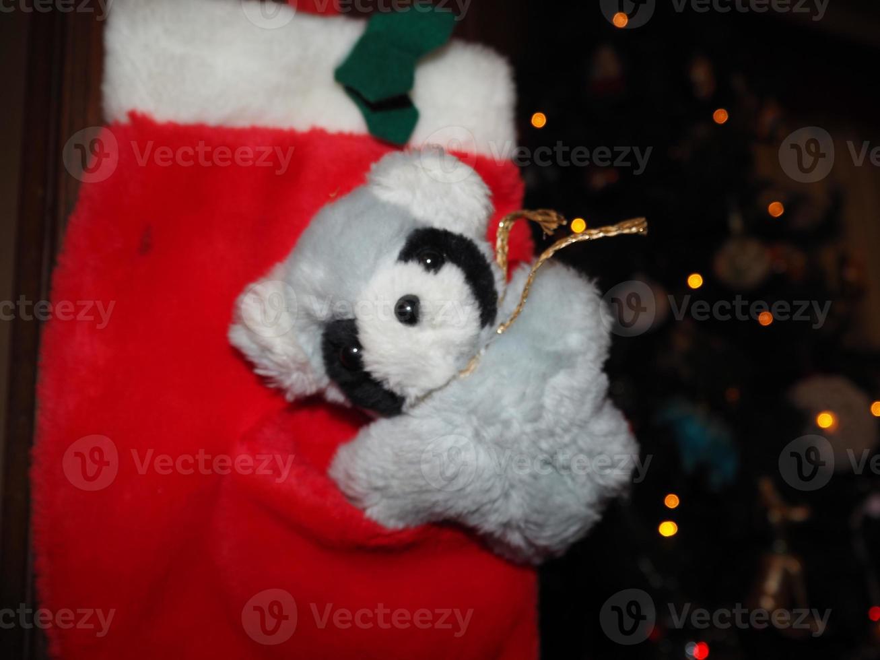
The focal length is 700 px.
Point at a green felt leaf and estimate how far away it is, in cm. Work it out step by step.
Location: (392, 67)
Edge pixels: (367, 128), (417, 5)
Span in the image = √((417 - 367)² + (128 - 5)²) = 133 px
Physical span ≈ 4.9 cm
Depth = focal length · physical span / span in the image = 700 · 4.9 / 133 = 25.8 cm
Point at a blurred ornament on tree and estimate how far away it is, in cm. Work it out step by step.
Location: (782, 565)
Edge pixels: (767, 477), (788, 636)
Span in the image = √((788 - 767)² + (636 - 477)²) = 160 px
Physical span ≈ 10.2 cm
Depth = focal length · physical span / span in the image = 700 · 10.2 / 160 = 44.6 cm
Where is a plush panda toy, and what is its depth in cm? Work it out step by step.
Location: (444, 364)
Edge pixels: (318, 215), (589, 525)
Span in the image = √((589 - 318)² + (525 - 215)²) = 412 px
Physical span ≈ 12.6 cm
Depth = focal length · physical span / span in the image = 700 · 12.6 / 412 = 21.4 cm
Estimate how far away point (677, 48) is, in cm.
46.7
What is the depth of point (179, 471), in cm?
23.6
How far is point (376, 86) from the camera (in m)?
0.26
